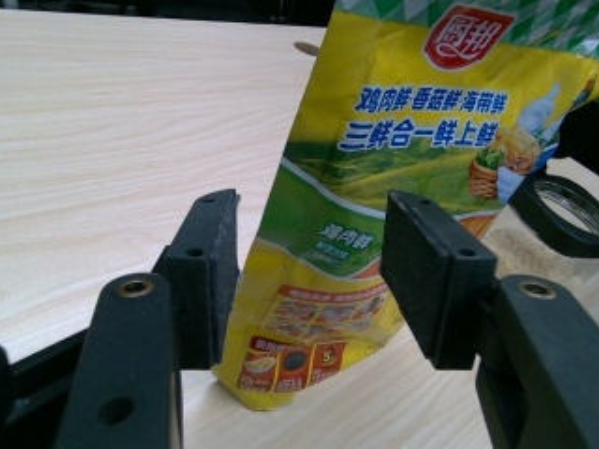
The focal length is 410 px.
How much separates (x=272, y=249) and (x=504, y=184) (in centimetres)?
9.1

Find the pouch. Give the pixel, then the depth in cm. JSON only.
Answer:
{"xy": [410, 169], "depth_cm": 11.9}

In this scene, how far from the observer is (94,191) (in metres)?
0.269

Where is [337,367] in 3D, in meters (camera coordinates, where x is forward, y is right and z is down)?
(0.211, 0.020, 0.074)

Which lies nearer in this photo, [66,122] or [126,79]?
[66,122]

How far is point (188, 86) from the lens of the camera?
41.1 cm

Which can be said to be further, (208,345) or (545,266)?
(545,266)

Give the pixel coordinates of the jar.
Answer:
[575, 219]

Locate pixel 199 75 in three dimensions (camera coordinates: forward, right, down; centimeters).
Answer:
(43.4, -10.8, -16.1)

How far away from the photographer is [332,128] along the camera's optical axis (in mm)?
109

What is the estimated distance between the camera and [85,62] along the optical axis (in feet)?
1.253

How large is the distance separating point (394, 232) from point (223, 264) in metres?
0.045

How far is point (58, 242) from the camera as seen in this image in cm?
23.2

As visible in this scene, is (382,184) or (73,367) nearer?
(73,367)

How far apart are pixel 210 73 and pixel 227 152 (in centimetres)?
14.8

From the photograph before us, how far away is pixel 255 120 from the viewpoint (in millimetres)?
404

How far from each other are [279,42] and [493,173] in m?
0.512

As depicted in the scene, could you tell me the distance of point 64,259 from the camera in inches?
8.88

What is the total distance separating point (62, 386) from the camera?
63mm
